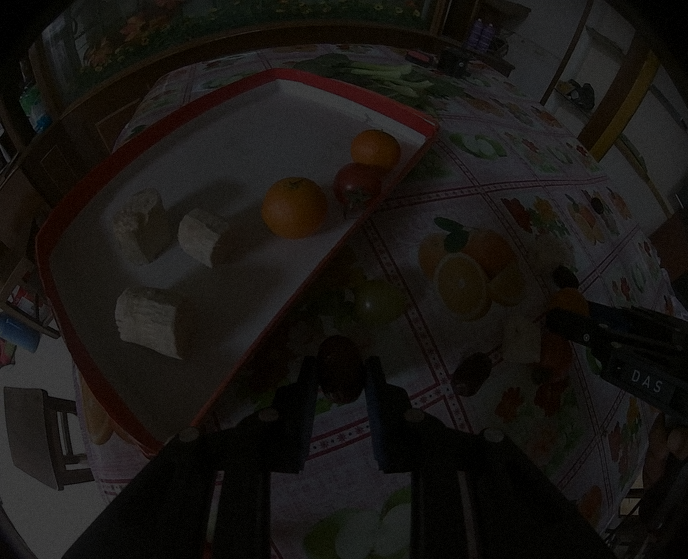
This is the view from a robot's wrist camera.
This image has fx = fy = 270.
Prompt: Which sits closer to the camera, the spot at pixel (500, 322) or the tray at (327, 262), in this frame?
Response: The tray at (327, 262).

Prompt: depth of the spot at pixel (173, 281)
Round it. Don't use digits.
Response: Twelve centimetres.

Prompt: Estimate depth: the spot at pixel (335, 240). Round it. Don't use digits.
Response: Fifteen centimetres.

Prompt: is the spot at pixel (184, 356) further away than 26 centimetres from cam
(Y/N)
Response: N.

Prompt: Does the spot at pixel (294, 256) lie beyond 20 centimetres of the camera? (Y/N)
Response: N.

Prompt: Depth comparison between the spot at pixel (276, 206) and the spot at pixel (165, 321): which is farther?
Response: The spot at pixel (276, 206).

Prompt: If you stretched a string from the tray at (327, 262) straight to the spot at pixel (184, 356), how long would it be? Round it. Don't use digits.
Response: Eight centimetres.

